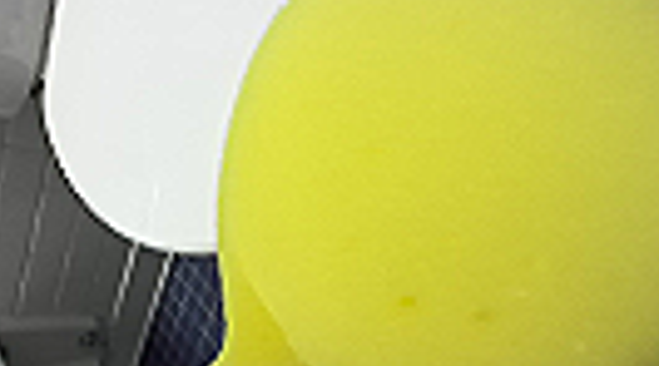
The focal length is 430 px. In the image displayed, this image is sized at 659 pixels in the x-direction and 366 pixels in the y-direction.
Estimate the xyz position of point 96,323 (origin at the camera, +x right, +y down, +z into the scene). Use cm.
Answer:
(-60.5, 36.8, 105.9)

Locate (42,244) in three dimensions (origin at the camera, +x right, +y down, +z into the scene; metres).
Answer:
(-0.639, 0.137, 0.901)

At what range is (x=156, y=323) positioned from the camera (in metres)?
1.147

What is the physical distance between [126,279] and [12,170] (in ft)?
1.349

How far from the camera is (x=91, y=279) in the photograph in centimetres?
102.2

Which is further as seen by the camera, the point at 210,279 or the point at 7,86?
the point at 210,279

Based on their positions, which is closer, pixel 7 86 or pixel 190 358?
pixel 7 86

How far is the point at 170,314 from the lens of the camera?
110.8 centimetres

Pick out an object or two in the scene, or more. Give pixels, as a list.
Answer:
- glossy white lid [151,101]

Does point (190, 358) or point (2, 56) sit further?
point (190, 358)

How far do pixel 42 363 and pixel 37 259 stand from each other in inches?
11.32

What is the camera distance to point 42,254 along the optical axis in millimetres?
910

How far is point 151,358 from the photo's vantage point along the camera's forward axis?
3.785 ft

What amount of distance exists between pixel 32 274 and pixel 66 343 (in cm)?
22.1

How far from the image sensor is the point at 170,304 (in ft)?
3.646

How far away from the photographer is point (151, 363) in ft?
3.779

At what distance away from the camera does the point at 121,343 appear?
3.803 feet

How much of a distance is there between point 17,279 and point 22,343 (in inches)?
6.45
